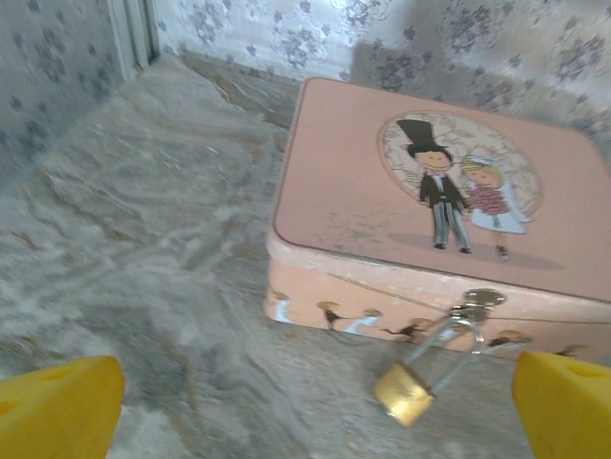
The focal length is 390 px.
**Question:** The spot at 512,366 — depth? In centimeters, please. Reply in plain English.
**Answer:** The distance between the lens and the spot at 512,366 is 27.5 centimeters.

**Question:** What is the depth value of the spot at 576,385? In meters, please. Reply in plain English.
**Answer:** The estimated depth of the spot at 576,385 from the camera is 0.071 meters.

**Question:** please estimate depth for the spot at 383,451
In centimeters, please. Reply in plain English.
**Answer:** Relative to the camera, the spot at 383,451 sits at a depth of 22.5 centimeters.

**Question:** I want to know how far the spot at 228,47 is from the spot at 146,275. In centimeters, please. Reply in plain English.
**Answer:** Going straight from the spot at 228,47 to the spot at 146,275 covers 32.5 centimeters.

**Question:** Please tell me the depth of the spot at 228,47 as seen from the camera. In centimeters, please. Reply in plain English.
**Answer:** The spot at 228,47 has a depth from the camera of 47.4 centimeters.

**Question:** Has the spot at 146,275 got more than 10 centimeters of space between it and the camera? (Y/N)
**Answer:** Y

